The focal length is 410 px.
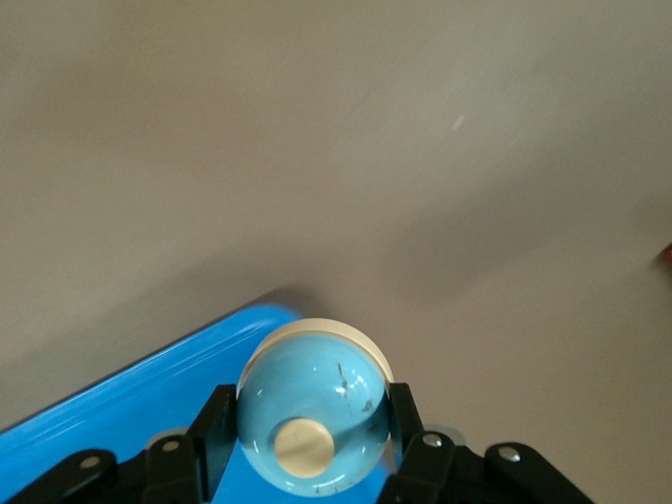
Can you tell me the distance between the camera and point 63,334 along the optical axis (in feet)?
1.032

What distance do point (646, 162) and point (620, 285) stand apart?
0.099 m

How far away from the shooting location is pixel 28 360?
0.316m

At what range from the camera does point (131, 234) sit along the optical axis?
1.013ft

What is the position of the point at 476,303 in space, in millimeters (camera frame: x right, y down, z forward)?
(110, 40, 324)

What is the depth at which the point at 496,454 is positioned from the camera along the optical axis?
0.105 meters

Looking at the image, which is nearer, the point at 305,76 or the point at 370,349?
the point at 370,349

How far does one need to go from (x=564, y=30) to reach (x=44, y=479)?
1.272 ft

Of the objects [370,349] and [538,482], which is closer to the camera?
[538,482]

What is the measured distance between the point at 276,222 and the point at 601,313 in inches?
10.70

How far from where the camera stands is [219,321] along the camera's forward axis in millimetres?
318

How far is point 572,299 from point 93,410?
0.387 metres

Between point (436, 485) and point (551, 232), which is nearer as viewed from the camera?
point (436, 485)

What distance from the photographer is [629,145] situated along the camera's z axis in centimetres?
31.4

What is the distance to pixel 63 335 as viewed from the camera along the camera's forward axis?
0.315 m

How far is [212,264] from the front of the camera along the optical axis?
31.3 cm

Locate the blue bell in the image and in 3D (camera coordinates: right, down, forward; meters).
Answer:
[313, 416], at (-0.008, 0.053, 0.132)

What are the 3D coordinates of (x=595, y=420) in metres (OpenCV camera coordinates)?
(0.216, 0.140, 0.338)
